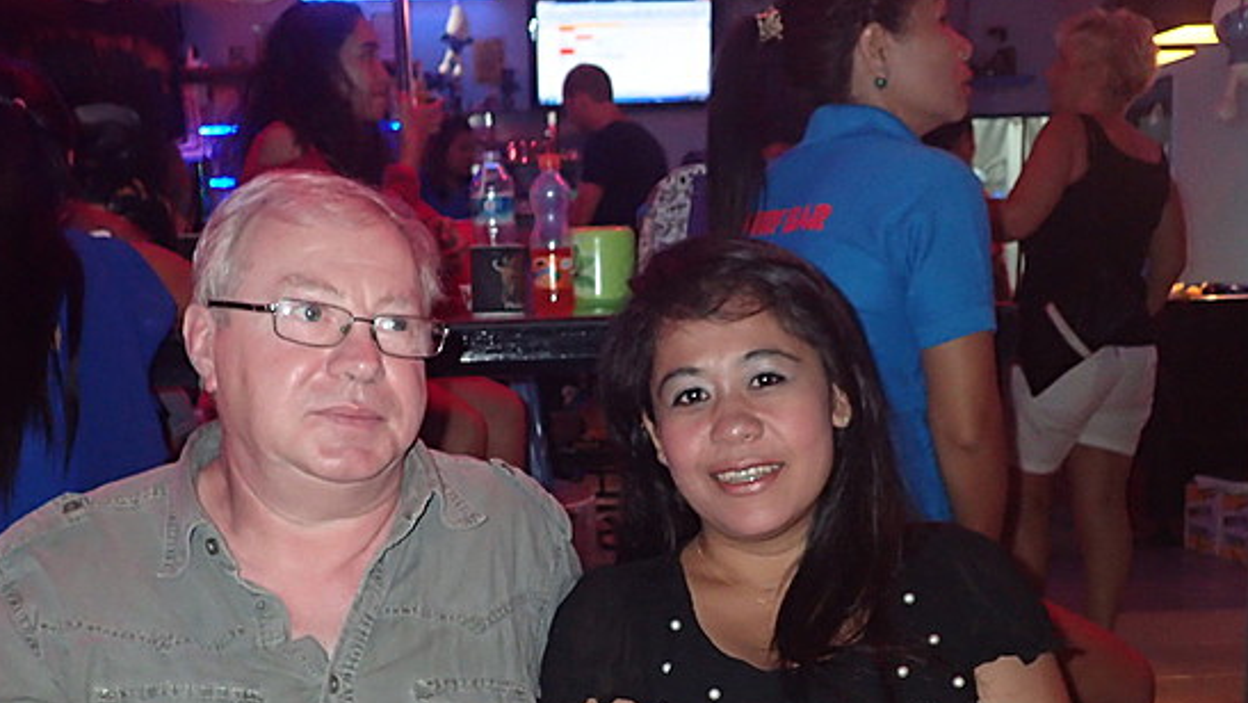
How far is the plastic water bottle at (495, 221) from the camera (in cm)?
220.0
